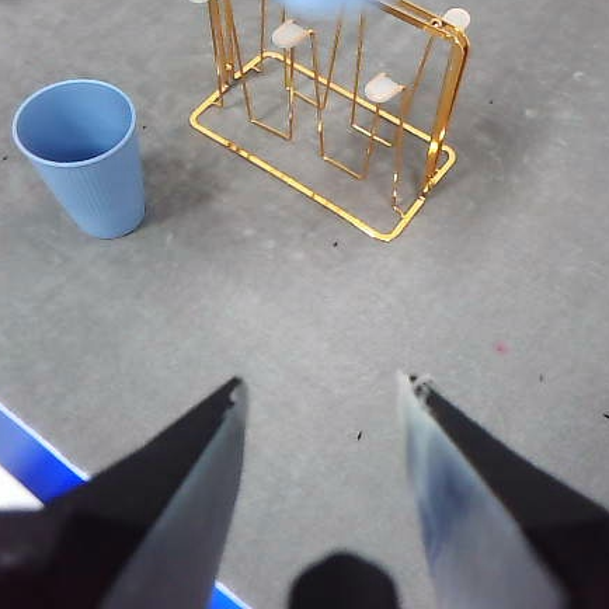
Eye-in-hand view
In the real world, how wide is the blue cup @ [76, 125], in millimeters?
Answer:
That'd be about 76 mm.
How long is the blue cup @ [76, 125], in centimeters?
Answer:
Around 12 cm, longest side.
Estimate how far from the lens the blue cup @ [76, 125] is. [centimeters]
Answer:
Roughly 49 cm.
